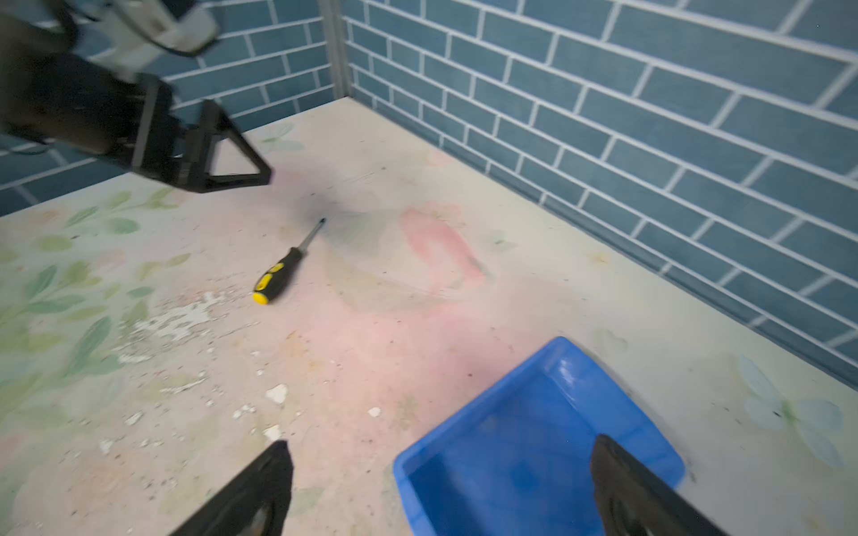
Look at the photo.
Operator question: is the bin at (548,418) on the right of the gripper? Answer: Yep.
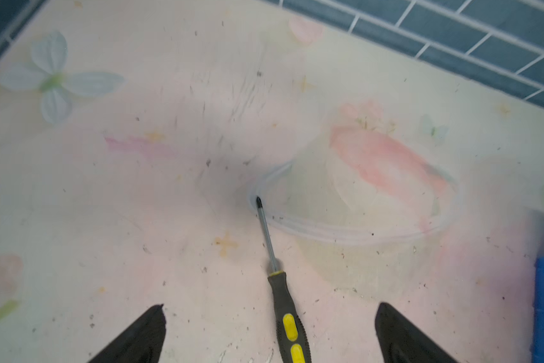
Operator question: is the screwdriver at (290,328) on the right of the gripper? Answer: Yep.
